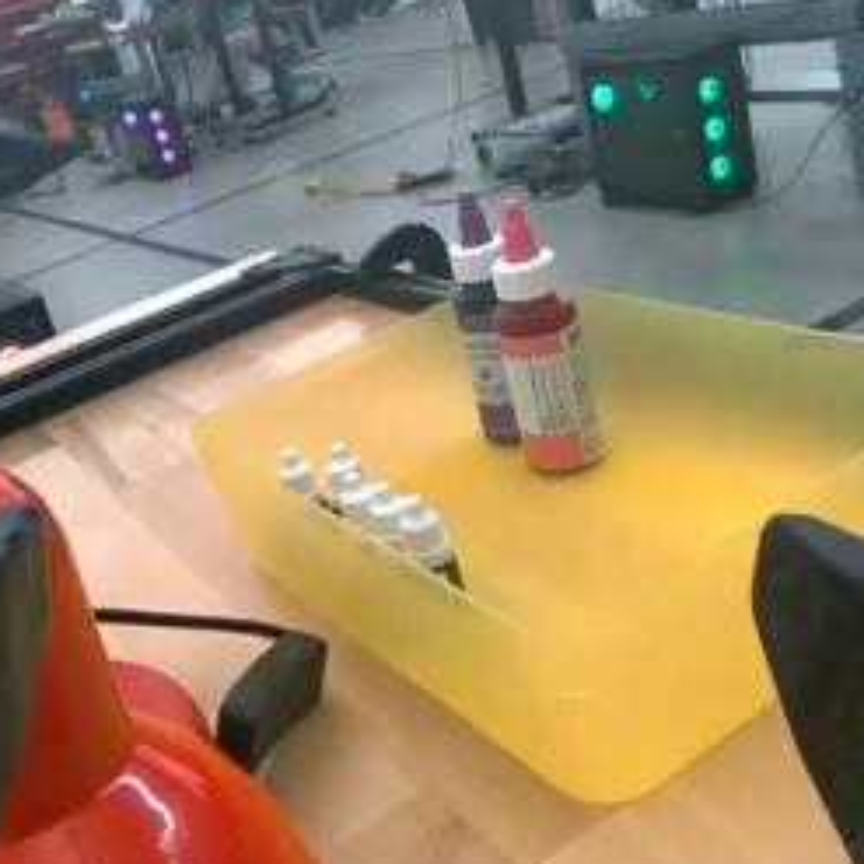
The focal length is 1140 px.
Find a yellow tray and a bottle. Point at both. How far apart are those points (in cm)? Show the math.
Yellow tray: at (589, 655), depth ≈ 29.8 cm
Bottle: at (540, 337), depth ≈ 48.2 cm
Gap in the image plane ≈ 9.7 cm
Depth gap = 48.2 - 29.8 = 18.4 cm
Distance = sqrt(gap in the image plane^2 + depth gap^2) = sqrt(9.7^2 + 18.4^2) = 20.8 cm
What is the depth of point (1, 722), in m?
0.093
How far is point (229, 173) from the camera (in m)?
4.451
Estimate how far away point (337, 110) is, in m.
4.760
